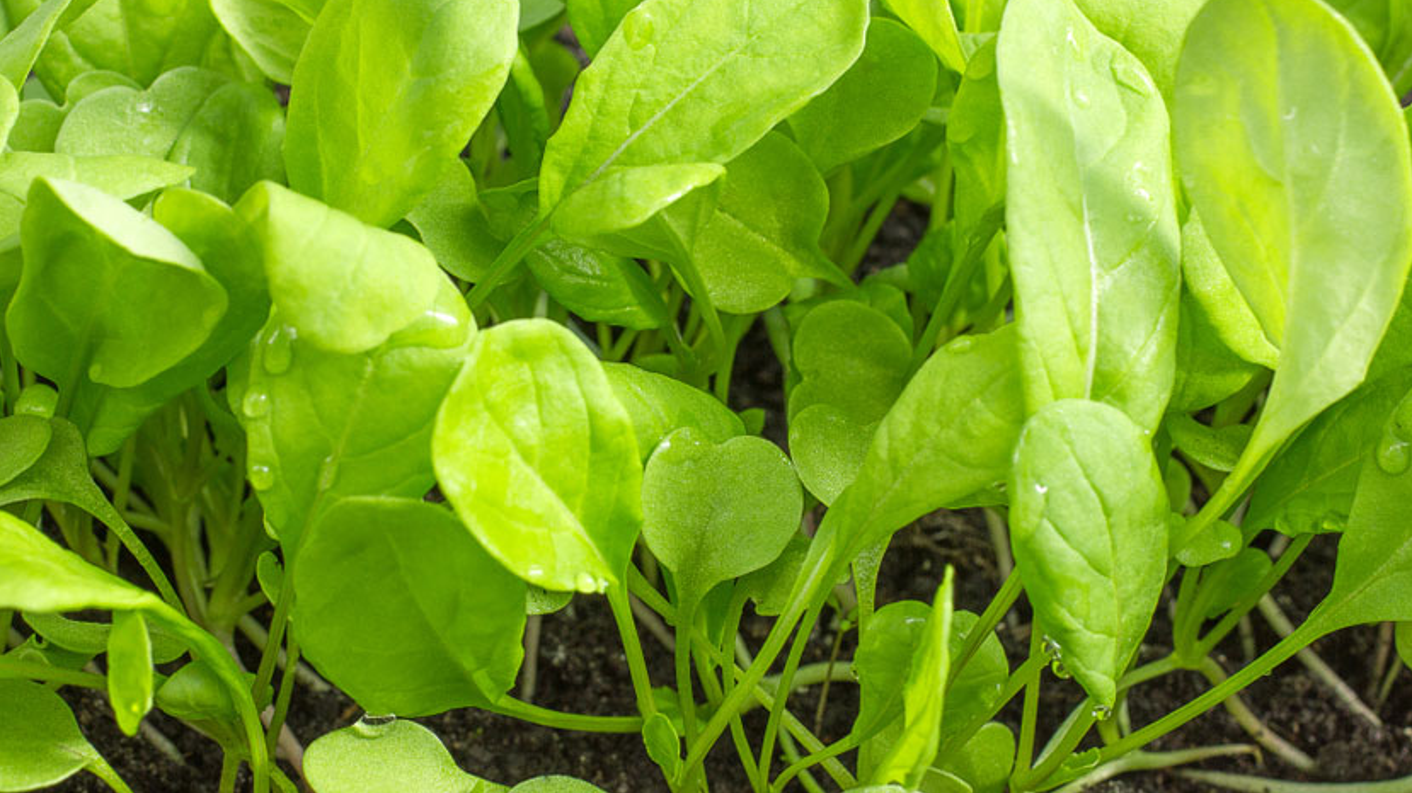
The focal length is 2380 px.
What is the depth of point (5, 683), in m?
0.266
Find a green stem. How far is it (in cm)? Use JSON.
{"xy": [1216, 693], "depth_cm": 27.5}
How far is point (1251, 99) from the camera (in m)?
0.241
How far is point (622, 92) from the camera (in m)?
0.266
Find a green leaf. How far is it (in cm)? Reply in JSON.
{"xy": [1297, 191], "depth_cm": 24.3}
